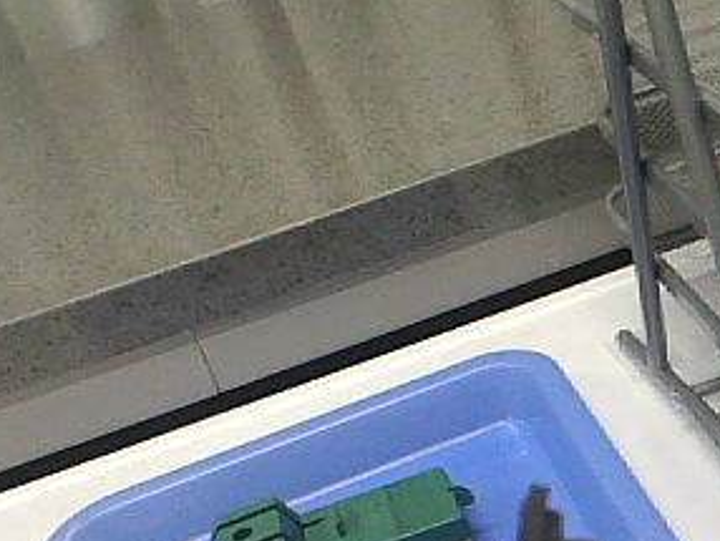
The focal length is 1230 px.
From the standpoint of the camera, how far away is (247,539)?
51.8cm

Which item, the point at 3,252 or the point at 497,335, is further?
the point at 3,252

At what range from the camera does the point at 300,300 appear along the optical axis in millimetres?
710

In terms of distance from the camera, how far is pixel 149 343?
2.314ft

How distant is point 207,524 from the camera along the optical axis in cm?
61.4

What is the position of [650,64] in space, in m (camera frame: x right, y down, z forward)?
(0.108, -0.077, 0.457)

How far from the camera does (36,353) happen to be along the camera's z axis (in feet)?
2.28

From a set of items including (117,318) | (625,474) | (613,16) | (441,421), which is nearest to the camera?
(613,16)

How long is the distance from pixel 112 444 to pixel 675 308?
1.100ft

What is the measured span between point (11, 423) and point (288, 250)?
0.601 ft

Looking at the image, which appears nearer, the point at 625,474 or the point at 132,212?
the point at 625,474

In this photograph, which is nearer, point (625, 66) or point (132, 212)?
point (625, 66)

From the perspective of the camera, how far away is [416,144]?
0.74m

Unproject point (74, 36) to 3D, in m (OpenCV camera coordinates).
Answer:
(-0.274, -0.226, 1.269)

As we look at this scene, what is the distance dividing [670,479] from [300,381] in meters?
0.26

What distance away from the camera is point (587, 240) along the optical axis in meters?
0.72

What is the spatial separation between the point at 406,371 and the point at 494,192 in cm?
11.3

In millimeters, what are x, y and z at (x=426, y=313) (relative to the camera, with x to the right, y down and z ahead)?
(39, 25, 731)

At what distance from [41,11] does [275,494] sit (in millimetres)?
797

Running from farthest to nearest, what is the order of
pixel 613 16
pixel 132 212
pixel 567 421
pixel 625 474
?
pixel 132 212 > pixel 567 421 > pixel 625 474 > pixel 613 16

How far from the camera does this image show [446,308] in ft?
2.40

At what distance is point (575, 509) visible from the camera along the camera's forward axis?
537 mm

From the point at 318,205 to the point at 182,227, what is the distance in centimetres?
8.6
